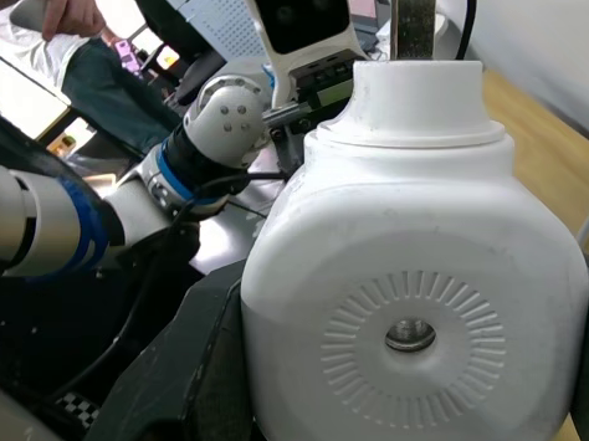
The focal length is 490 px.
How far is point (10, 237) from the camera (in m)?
0.284
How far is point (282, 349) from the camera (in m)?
0.077
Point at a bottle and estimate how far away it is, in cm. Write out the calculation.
Location: (416, 290)
Endpoints: (245, 272), (585, 272)
Size in pixels = 585 - 245 = 340 px
Real size ~ 5.4 cm
Depth = focal length * real size / size in pixels = 490 * 5.4 / 340 = 7.8 cm
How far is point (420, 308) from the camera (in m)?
0.077
